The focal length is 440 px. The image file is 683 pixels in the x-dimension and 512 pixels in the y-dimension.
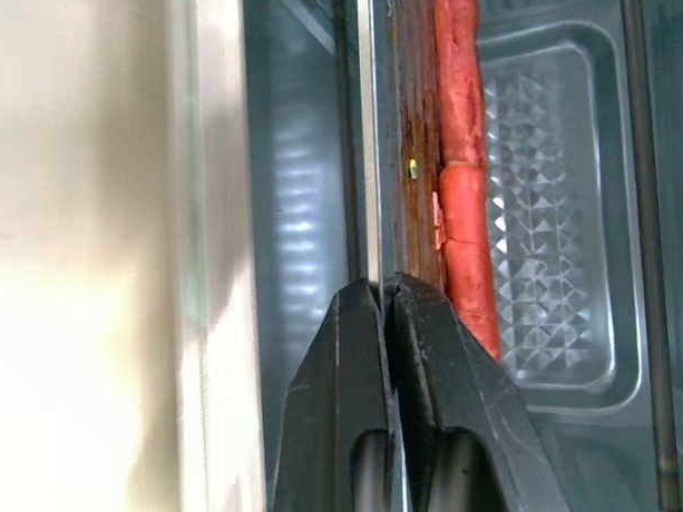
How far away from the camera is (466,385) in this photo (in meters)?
0.063

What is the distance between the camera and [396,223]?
100 mm

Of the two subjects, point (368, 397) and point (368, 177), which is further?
point (368, 177)

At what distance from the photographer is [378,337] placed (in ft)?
0.234

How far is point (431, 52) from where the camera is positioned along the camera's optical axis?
155 millimetres

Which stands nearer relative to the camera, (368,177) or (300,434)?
(300,434)

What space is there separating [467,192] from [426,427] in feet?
0.344

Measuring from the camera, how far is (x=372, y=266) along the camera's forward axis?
0.089 m

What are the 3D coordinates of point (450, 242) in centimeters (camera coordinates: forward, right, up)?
(15.3, 3.8, 0.5)

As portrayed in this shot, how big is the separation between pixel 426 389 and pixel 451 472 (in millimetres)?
11

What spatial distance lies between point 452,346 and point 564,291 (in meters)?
0.312

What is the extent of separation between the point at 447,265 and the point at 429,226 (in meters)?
0.023

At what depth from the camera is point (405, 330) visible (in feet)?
0.242

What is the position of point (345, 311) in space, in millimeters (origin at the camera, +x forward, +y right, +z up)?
(78, 1, -10)

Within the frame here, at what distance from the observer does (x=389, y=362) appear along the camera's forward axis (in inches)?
3.18

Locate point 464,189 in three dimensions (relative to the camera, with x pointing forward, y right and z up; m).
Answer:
(0.151, 0.042, 0.023)

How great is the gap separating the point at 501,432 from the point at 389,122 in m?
0.069

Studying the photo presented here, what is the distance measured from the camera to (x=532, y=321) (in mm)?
357

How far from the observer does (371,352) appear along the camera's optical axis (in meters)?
0.068
